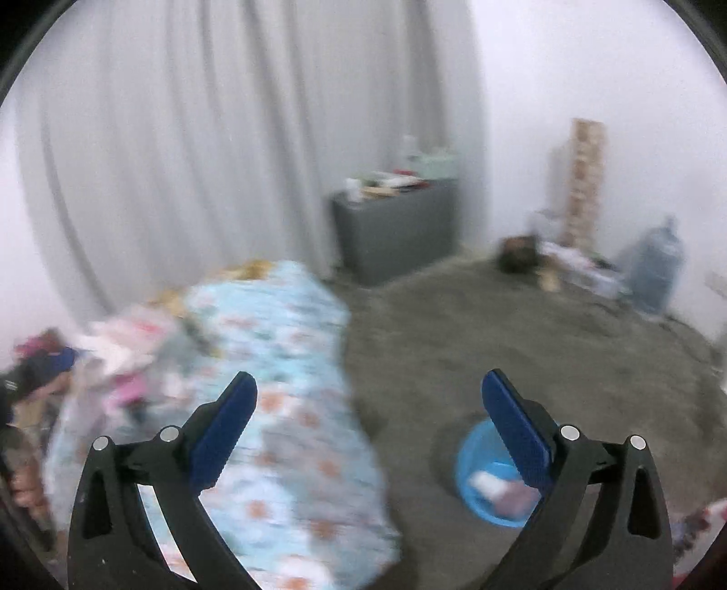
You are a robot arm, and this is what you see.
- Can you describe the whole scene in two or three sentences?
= It is a room with a bare grey floor, white walls and long pale curtains, and a bed with a light blue flowered cover stands on the left with clothes piled on it. A grey cabinet with items on top stands by the curtains, and a blue basin sits on the floor. A large clear bluish water jug and some clutter are on the floor by the right-hand wall.
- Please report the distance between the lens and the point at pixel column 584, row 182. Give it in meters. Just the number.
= 1.023
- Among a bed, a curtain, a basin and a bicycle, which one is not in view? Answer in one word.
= Bicycle
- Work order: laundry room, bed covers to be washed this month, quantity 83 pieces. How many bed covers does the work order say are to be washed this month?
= The work order lists 83 pieces.
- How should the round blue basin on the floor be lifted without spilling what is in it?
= Grip the rim and keep it level.
